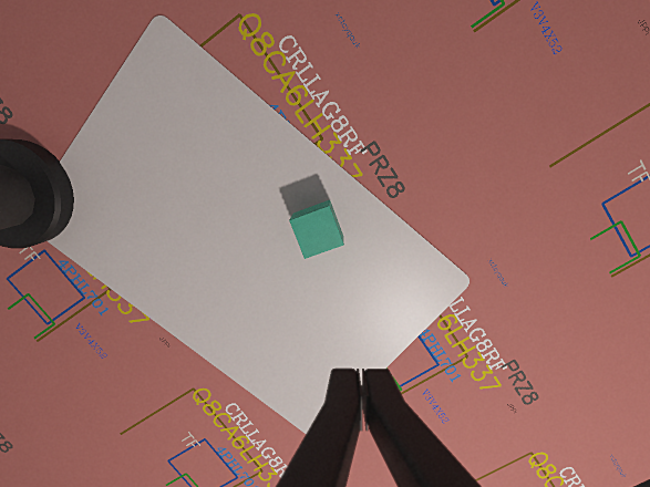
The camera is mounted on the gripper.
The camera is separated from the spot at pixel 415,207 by 34.2 cm.
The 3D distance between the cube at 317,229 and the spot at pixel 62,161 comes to 22.4 cm.
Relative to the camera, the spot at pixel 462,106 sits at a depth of 32.1 cm.
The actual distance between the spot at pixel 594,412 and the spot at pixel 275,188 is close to 35.6 cm.
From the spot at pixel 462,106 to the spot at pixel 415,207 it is 8.6 cm.
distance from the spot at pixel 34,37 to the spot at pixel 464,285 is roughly 40.3 cm
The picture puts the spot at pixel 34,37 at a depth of 31.8 cm.
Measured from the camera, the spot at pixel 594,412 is 38.3 cm away.
